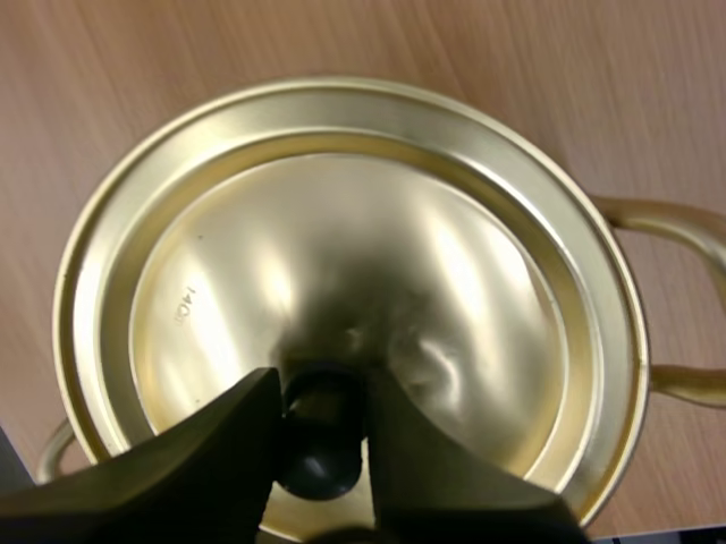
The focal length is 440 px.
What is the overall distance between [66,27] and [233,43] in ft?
0.263

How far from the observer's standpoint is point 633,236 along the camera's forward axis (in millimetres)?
178

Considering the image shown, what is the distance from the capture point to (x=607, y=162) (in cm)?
17.1

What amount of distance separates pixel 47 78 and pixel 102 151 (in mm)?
40

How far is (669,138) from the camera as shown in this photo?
0.541 feet

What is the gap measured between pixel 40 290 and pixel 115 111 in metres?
0.114

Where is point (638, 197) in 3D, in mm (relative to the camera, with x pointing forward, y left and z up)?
(173, -105, 29)

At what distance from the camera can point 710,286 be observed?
0.177m

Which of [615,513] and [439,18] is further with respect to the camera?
[615,513]

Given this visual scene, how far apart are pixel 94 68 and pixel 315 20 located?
10.7 centimetres

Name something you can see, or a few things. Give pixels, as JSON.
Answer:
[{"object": "lid", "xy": [342, 251]}]

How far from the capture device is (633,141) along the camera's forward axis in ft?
0.549

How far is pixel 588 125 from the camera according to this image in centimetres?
16.9

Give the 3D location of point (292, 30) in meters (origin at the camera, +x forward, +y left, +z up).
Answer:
(0.178, 0.032, 0.098)

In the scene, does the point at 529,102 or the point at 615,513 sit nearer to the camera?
the point at 529,102

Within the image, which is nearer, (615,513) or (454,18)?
(454,18)

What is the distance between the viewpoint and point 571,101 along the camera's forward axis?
0.167 meters

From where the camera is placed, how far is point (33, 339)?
25.4 cm
